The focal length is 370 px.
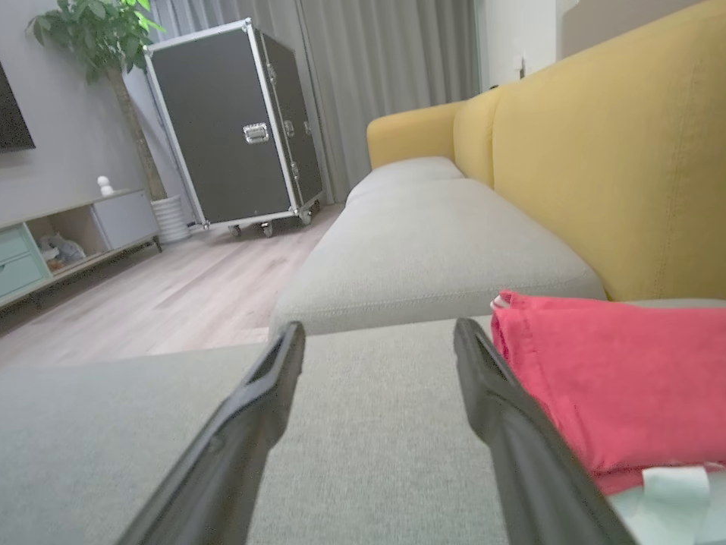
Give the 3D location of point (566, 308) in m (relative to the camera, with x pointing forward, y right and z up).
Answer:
(0.255, 0.142, -0.025)

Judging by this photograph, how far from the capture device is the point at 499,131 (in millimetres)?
1350

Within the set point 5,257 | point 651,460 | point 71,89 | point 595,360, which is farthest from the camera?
point 71,89

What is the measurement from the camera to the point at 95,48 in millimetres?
2682

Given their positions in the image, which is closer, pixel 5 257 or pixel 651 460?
pixel 651 460

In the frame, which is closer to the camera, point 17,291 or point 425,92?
point 17,291

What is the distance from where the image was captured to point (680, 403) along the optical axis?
0.586 ft

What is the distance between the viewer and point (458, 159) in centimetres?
230.0

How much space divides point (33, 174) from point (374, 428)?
3055 mm

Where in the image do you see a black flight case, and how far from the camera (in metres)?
[231, 120], 2.510 metres

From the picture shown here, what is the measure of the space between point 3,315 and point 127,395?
2.591 metres

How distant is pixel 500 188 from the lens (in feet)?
4.565

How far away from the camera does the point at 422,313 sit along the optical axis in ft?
1.911

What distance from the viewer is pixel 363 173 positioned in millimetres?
3599

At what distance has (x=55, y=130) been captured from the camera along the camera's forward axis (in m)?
2.594

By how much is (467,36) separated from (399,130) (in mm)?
1234

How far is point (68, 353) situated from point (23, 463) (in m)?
1.472

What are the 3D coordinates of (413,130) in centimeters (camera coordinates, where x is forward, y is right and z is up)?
(264.6, 34.6, 97.4)
